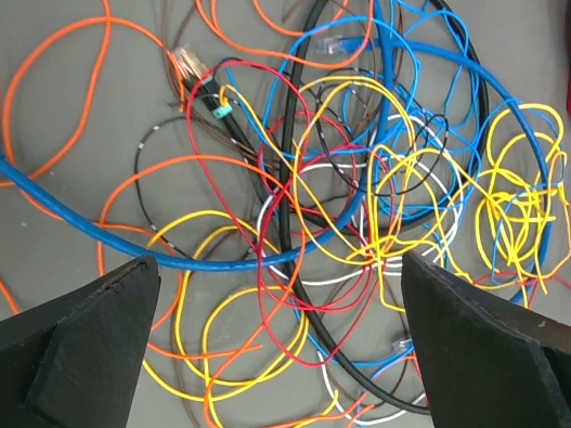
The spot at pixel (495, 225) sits 14.5 inches from the camera.
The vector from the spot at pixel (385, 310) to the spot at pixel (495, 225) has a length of 5.3 inches.
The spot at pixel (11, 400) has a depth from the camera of 2.7 inches.
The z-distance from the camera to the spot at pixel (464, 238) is 13.9 inches.
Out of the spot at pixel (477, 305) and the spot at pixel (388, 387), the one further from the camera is the spot at pixel (388, 387).
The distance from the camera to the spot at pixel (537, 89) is 15.4 inches.
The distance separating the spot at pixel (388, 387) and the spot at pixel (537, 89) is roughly 11.8 inches.
